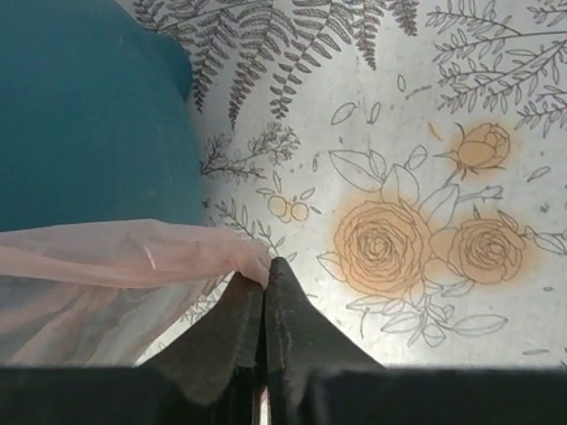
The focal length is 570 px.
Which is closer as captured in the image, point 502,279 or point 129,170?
point 129,170

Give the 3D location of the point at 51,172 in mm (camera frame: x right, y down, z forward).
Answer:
(-61, -10, 145)

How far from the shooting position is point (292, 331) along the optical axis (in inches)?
3.64

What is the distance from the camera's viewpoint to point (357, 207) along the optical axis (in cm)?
23.6

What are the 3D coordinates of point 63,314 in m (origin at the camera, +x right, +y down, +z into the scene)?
(-0.056, 0.026, 0.142)

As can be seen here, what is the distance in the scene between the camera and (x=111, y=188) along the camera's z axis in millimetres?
163

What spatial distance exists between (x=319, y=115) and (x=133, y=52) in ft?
0.26

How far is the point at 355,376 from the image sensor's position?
0.03m

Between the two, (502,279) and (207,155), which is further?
(207,155)

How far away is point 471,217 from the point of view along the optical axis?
0.22 metres

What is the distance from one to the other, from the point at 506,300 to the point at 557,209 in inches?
1.57

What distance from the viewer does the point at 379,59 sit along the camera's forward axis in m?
0.22

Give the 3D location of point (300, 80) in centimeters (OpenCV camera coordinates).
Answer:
(0.7, -5.5, 23.5)

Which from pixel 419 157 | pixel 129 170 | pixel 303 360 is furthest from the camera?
pixel 419 157

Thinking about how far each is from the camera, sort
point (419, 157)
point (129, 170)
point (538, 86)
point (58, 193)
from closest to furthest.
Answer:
point (58, 193), point (129, 170), point (538, 86), point (419, 157)

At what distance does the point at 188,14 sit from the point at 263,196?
0.09m

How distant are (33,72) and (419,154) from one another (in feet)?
0.47

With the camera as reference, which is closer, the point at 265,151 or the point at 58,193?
the point at 58,193

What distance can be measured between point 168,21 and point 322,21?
7.3cm

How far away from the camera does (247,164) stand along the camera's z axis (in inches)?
9.89

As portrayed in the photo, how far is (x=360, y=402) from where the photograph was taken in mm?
32

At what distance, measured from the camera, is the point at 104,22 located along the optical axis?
0.608ft

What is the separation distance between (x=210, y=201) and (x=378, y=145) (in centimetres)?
8.3
